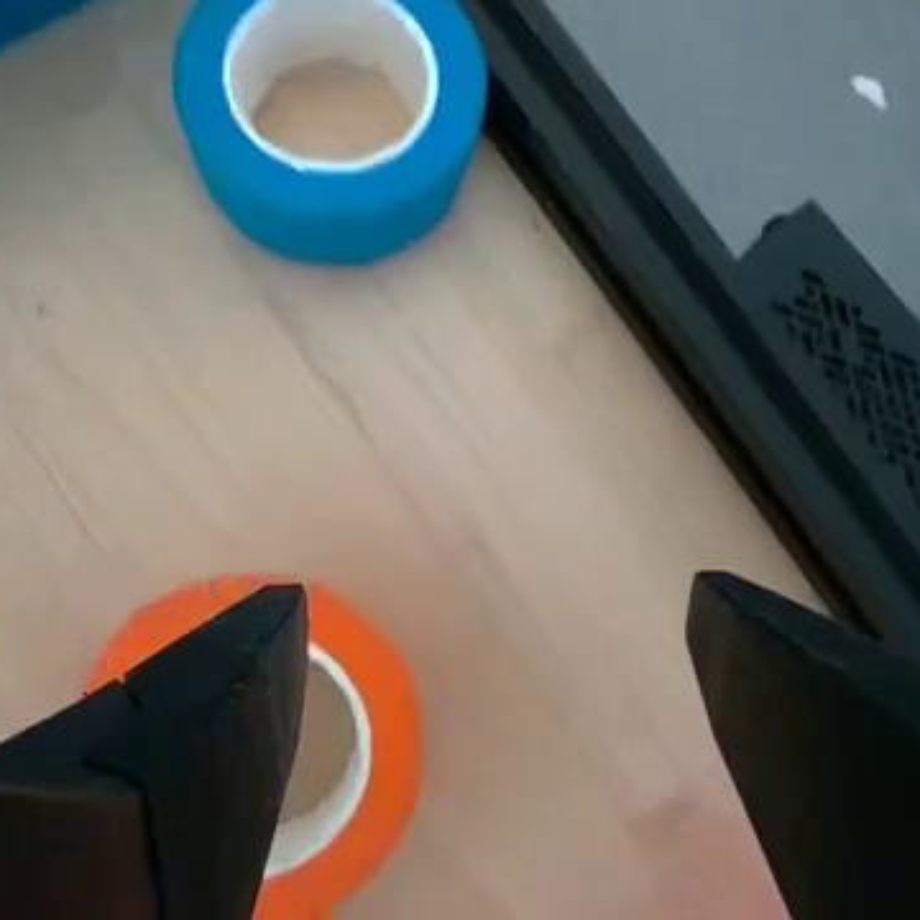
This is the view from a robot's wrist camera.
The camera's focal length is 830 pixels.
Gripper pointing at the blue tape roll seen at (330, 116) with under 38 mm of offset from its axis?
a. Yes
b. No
b. No

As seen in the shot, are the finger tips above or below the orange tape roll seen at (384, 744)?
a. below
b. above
b. above

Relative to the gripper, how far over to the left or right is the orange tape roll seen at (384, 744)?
left: 16 mm

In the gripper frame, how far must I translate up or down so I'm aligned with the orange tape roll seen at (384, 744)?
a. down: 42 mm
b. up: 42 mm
a. down: 42 mm

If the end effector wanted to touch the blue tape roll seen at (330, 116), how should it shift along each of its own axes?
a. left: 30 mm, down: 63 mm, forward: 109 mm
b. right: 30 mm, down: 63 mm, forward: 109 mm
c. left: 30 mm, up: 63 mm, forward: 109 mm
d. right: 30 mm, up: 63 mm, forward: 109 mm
c. left: 30 mm, up: 63 mm, forward: 109 mm

